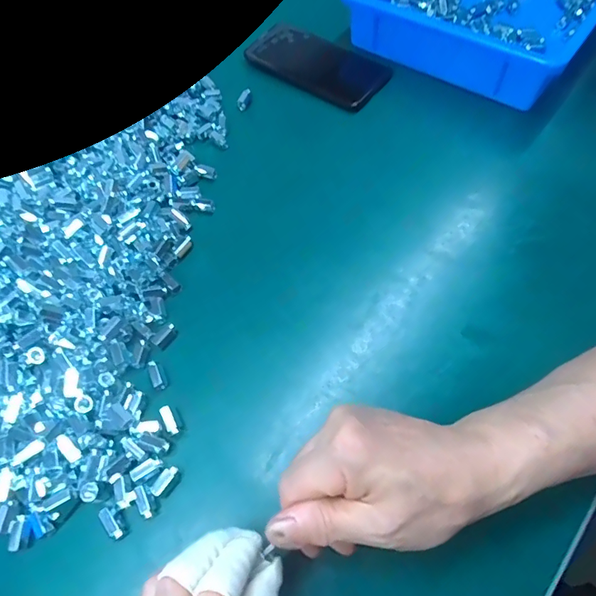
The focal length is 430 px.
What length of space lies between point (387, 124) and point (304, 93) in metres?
0.10

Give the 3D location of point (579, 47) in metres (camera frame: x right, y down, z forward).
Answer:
(0.251, -0.223, 0.380)

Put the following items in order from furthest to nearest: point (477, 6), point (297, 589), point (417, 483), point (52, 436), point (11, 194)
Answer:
1. point (477, 6)
2. point (11, 194)
3. point (52, 436)
4. point (297, 589)
5. point (417, 483)

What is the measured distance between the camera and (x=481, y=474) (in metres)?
0.23

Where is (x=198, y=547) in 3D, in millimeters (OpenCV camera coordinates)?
(-53, 134, 229)

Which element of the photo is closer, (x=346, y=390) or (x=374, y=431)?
(x=374, y=431)

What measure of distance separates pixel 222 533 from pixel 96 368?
15.8 cm

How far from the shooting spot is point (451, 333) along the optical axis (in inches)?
13.32

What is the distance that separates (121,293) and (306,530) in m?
0.24

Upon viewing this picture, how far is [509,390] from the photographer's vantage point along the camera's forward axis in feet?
1.08

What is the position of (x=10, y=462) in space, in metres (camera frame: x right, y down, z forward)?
(-0.200, 0.114, 0.296)

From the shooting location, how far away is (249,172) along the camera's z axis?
436mm

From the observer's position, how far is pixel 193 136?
44.6 centimetres

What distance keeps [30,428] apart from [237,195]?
261mm

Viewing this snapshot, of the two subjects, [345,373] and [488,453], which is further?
[345,373]

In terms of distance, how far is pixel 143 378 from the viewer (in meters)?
0.33

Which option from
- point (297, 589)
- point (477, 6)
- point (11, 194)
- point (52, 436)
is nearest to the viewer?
point (297, 589)

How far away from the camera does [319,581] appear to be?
0.872ft

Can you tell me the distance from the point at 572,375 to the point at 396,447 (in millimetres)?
125

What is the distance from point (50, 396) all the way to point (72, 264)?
0.383 feet

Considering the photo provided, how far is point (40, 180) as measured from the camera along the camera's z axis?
406 millimetres

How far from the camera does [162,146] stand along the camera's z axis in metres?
0.43

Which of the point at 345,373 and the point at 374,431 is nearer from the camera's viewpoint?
the point at 374,431
